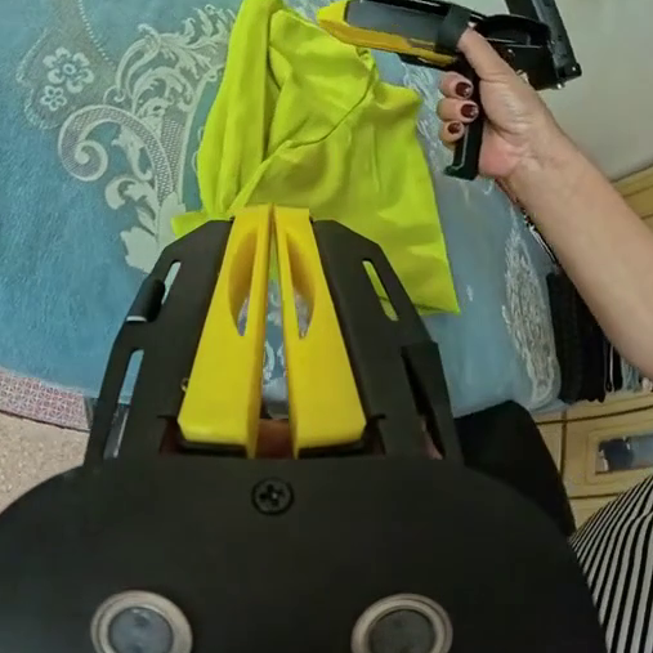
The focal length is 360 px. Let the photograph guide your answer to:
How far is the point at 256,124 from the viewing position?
0.910 ft

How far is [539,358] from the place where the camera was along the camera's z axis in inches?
35.60

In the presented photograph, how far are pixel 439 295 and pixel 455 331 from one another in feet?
0.41

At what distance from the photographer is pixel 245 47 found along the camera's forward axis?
0.921 ft

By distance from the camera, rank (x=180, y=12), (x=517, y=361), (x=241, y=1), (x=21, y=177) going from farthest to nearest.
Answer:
1. (x=517, y=361)
2. (x=241, y=1)
3. (x=180, y=12)
4. (x=21, y=177)

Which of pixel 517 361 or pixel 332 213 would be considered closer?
pixel 332 213

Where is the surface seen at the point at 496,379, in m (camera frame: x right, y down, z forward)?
(0.314, 0.110, 0.652)

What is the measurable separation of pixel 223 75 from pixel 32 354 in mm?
298

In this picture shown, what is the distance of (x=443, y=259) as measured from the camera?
45.6 centimetres

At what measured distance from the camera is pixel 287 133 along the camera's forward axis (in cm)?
29.8

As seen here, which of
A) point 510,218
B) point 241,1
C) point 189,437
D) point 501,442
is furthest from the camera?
point 510,218

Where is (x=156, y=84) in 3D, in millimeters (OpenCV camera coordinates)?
(-146, -203, 239)

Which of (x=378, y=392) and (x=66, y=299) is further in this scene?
(x=66, y=299)

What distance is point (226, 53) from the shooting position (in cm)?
30.1

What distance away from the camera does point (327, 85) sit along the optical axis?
0.35 m

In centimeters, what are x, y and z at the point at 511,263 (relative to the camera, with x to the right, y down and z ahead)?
(47.5, -13.5, 86.3)

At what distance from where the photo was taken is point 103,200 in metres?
0.21

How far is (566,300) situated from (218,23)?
1.26m

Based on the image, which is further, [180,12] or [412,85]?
[412,85]

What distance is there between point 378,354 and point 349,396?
0.01 m

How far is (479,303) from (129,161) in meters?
0.61

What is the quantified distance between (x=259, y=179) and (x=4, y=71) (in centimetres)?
22.0

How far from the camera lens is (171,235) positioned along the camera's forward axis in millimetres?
246
